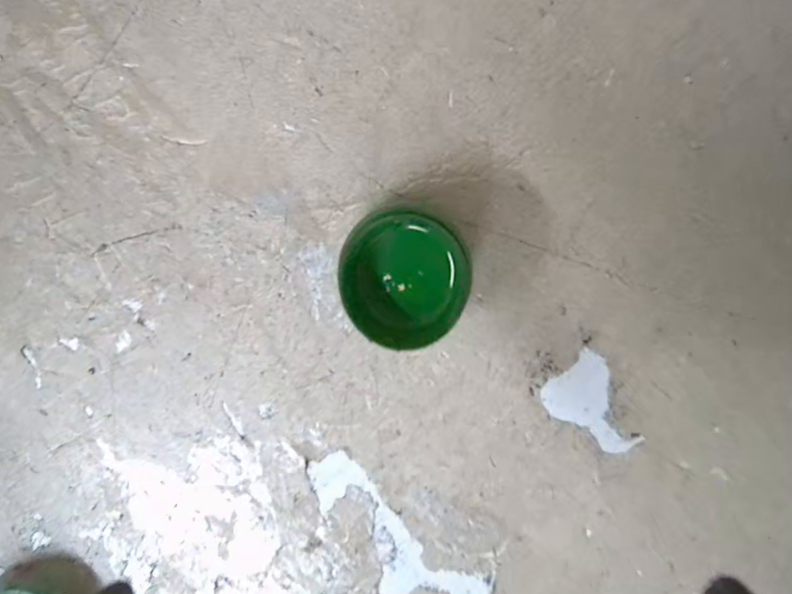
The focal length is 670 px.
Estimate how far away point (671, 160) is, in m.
0.19
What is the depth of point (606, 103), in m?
0.19
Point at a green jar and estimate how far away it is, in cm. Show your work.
Pixel: (402, 280)
Opposite edges: (374, 342), (432, 213)
Apparent size = sqrt((432 - 374)^2 + (342 - 213)^2) = 141 px
Actual size ≈ 3.1 cm
Depth = focal length * actual size / apparent size = 670 * 3.1 / 141 = 14.7 cm
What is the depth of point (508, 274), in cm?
18.8
